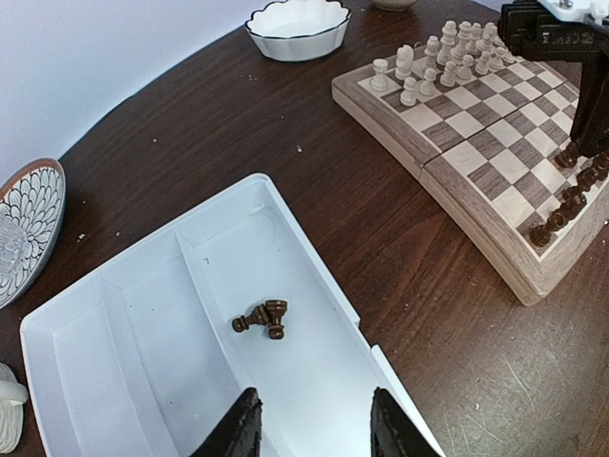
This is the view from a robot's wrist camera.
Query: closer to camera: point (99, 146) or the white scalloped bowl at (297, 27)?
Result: Point (99, 146).
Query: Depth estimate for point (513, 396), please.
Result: 18 cm.
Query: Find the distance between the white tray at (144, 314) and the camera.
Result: 24 cm.
